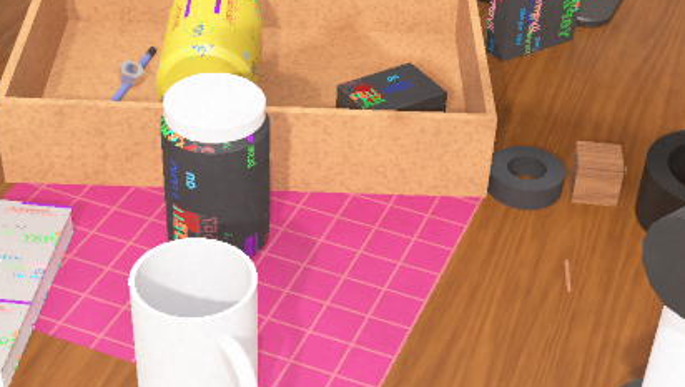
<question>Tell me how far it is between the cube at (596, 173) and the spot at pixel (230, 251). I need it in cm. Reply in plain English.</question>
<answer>The spot at pixel (230, 251) lies at a distance from the cube at (596, 173) of about 34.7 cm.</answer>
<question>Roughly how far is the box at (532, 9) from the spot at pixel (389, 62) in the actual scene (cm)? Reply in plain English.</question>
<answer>Going straight from the box at (532, 9) to the spot at pixel (389, 62) covers 14.0 cm.</answer>
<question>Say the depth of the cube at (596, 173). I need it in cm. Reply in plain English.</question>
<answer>The z-distance from the camera to the cube at (596, 173) is 98.2 cm.</answer>
